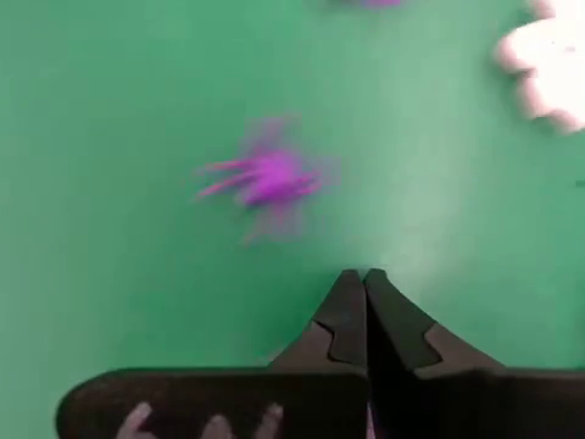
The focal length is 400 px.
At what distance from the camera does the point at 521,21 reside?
0.399 ft

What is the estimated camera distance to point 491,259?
0.376 ft

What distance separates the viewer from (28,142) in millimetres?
113

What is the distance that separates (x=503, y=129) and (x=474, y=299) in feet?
0.174

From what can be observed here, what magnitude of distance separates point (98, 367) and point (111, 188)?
4.8 centimetres

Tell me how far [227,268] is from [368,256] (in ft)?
0.132

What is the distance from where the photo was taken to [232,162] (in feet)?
0.374

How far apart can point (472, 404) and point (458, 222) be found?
0.270 ft

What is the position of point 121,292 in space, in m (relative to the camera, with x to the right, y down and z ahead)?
(-0.046, 0.020, 0.110)

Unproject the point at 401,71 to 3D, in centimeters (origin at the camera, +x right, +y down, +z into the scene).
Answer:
(3.3, -4.5, 11.8)

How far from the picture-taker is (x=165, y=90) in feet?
0.378

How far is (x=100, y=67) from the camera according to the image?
11.5cm

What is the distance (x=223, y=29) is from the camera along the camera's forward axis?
4.62 inches

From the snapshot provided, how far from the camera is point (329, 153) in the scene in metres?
0.116

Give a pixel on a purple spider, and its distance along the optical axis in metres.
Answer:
[267, 177], 0.114 metres
